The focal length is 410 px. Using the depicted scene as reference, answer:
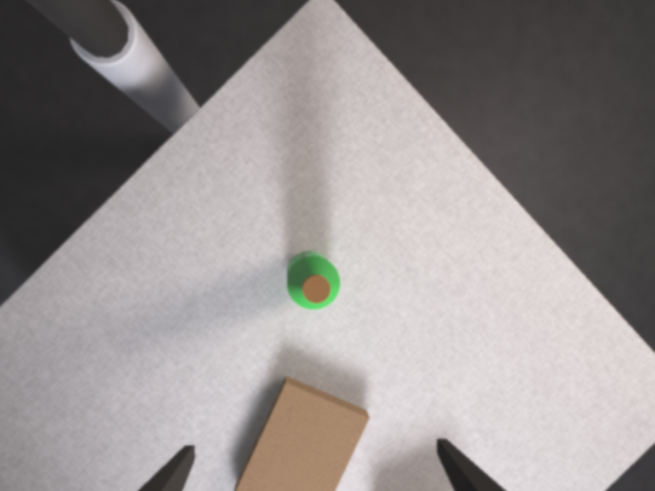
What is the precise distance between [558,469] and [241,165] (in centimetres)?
68.2

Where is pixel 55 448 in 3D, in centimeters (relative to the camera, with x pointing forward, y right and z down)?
(57.6, -40.0, 29.7)

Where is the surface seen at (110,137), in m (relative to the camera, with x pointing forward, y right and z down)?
(1.334, -0.719, -0.358)

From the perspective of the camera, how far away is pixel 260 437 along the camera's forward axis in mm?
577

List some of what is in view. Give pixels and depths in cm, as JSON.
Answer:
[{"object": "bottle", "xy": [312, 281], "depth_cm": 43.6}, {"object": "box", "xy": [300, 452], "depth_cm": 58.4}]

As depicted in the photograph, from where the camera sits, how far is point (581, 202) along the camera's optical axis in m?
1.506

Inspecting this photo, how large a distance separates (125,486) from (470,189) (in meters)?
0.679

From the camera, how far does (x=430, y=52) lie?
1429 mm

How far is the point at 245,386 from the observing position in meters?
0.600

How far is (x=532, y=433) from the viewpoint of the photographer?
64.8cm

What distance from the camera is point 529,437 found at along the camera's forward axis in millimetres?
648

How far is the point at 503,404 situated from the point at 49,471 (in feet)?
2.261

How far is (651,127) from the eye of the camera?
4.985 ft

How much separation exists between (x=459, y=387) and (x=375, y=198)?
0.317 meters

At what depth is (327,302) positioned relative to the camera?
0.482 metres
